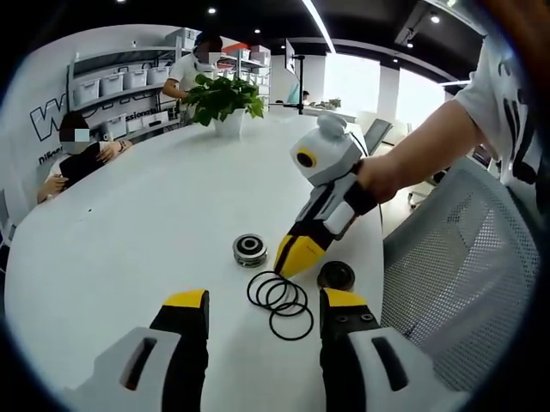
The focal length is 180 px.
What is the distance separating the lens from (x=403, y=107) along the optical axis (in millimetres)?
3561

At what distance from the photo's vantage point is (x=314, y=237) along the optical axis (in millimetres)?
181

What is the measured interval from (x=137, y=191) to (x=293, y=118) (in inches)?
51.22

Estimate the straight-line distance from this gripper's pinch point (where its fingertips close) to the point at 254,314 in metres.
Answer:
0.07

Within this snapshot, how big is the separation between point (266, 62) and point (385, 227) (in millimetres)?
4429

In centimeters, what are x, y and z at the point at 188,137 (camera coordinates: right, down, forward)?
(-43.4, -36.9, 81.6)

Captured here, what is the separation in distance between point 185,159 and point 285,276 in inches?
20.49

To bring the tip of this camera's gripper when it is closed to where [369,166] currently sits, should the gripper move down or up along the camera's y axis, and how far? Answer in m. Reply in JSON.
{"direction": "up", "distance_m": 0.112}

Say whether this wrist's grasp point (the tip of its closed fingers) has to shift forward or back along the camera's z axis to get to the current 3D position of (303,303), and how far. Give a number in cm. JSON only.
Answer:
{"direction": "forward", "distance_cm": 6.0}

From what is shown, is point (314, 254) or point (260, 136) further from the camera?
point (260, 136)

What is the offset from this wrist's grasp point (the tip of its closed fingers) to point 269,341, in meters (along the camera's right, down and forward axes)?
(-0.007, 0.068, 0.025)

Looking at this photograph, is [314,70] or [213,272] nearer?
[213,272]

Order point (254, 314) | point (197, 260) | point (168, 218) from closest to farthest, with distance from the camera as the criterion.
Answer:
point (254, 314) < point (197, 260) < point (168, 218)

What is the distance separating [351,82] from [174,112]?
4.65 meters

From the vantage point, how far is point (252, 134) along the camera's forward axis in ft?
2.65

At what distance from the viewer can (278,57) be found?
409.0 centimetres

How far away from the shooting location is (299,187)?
38.3 cm

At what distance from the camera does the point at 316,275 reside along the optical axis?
0.677 ft

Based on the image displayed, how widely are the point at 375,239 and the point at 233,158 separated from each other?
439 mm

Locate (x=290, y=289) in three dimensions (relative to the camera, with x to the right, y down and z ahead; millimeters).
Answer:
(20, 91, 190)

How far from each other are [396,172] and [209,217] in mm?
295

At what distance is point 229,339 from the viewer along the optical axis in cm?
13.9

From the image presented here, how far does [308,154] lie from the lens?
0.21 metres

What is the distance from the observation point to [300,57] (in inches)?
58.78

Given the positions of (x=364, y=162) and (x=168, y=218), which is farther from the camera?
(x=168, y=218)

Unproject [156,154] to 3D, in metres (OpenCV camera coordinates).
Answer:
(-0.476, -0.227, 0.613)

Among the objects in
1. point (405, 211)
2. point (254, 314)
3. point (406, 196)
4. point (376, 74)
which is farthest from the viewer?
point (376, 74)
